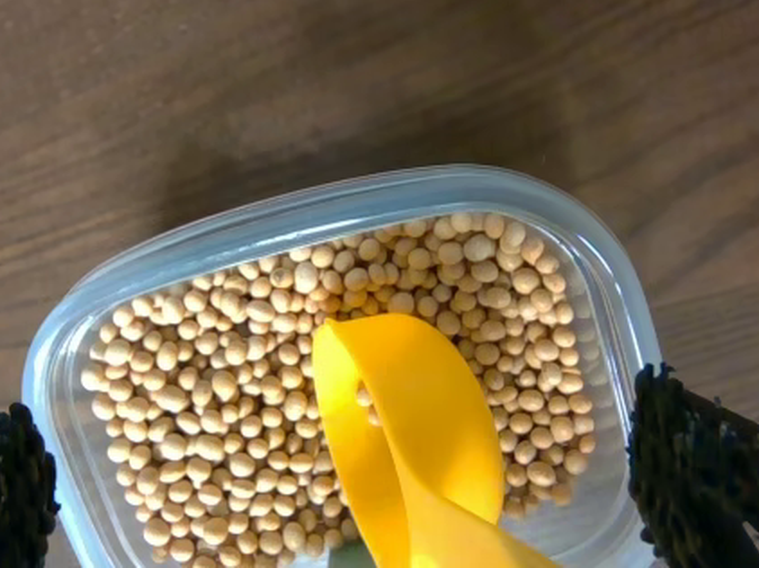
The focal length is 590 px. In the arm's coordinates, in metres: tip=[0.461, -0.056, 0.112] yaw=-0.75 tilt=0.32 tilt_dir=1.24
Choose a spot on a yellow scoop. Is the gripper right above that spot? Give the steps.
Yellow scoop: pixel (430, 423)
Where the gripper would land: (349, 349)
Gap right in the picture: about 0.020 m
Gap up in the picture: about -0.011 m
Picture right, in the arm's axes = (cos(yaw), sin(yaw)) = (cos(-0.75), sin(-0.75)) = (0.732, -0.682)
Picture up, in the arm's axes = (-sin(yaw), cos(yaw)) = (0.682, 0.732)
Move = gap right * picture right + gap up * picture up = 0.020 * (0.732, -0.682) + (-0.011) * (0.682, 0.732) = (0.007, -0.022) m
New position = tip + move = (0.461, -0.056) + (0.007, -0.022) = (0.468, -0.078) m
Length of the move = sqrt(0.007^2 + (-0.022)^2) = 0.023 m
Lined up (within 0.02 m)? 0.023 >= 0.02, so no
